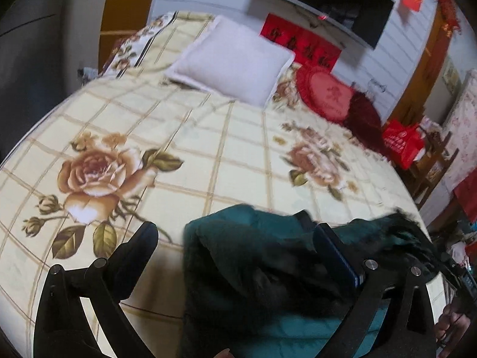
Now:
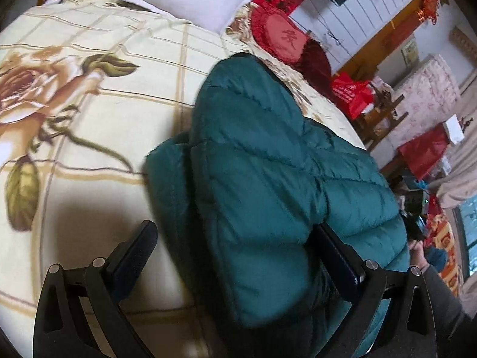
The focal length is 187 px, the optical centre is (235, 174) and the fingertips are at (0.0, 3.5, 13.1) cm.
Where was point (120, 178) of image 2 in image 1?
[164, 245]
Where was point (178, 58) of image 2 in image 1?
[216, 148]
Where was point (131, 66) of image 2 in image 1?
[178, 161]
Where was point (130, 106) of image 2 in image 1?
[175, 198]
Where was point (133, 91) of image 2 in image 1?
[178, 185]
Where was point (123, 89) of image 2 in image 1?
[172, 183]
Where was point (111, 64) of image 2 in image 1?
[163, 160]
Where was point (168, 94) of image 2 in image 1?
[203, 187]
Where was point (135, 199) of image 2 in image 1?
[171, 258]
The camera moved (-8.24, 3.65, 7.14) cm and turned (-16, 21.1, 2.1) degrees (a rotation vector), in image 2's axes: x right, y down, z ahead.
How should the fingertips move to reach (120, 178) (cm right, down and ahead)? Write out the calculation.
Same point in image 1: (164, 245)
Lens distortion: noticeable, but triangulation still works here
With the camera's turn undone = (164, 245) rotated by (16, -21.1, -2.1) degrees = (80, 203)
Shift in x = 80 − 120 = -40 px
Pixels from centre = 80 − 235 = -155 px
Depth = (focal length × move right − pixels from centre × move ahead) ÷ shift = (187 × (-8.24) − (-155) × 7.14) ÷ (-40) = (-1540.88 − (-1106.7)) ÷ (-40) = -434.18 ÷ (-40) = 10.9 cm
Right of the camera ≈ -7.8 cm
Down from the camera ≈ 0.3 cm
Offset = (right, down, depth) − fingertips = (-7.8, 0.3, 10.9) − (0.0, 3.5, 13.1) = (-7.8, -3.2, -2.2) cm
If I closed now, would that point be between the fingertips? no
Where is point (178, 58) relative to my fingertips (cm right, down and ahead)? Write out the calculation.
Same point in image 1: (216, 148)
Lens distortion: too large to triangulate
Depth ≈ 24.3 cm
Right of the camera ≈ -9.0 cm
Down from the camera ≈ -18.3 cm
Offset = (right, down, depth) − fingertips = (-9.0, -18.3, 24.3) − (0.0, 3.5, 13.1) = (-9.0, -21.8, 11.2) cm
If I closed now, would that point be between the fingertips? no
